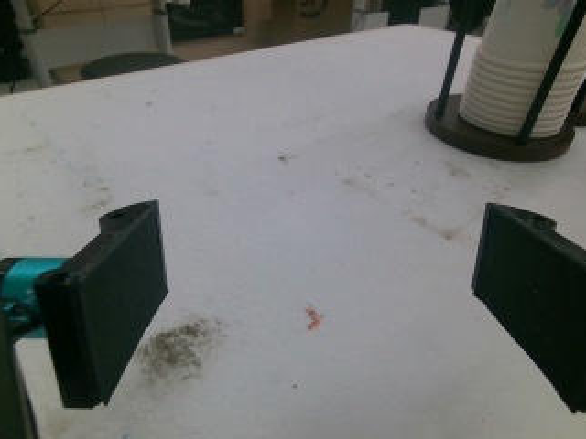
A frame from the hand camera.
**Report the depth value at the point at (x=209, y=229). Answer in inches. Number only.**
8.2

**What is the distance between the camera and the cups at (x=520, y=75), in inches? Number only.**
10.3

**Tell me how far into the scene the point at (x=372, y=311) sits, measured from the camera. Answer in inches. Number only.**
6.5

**Seen from the camera, which is farther off, the point at (x=434, y=77) or the point at (x=116, y=267)?**
point at (x=434, y=77)

**how far away is the point at (x=330, y=202) from the camera in this shot
Answer in inches. Number only.**
9.1

**Give the depth of the point at (x=500, y=361) relative to the camera. Answer in inches. Number only.**
5.9

**Camera-to-point at (x=412, y=293) range, in inches? Number only.**
6.9

**Could you work out the distance between the cups at (x=520, y=75) and the point at (x=434, y=77), in inches? Number only.**
8.0

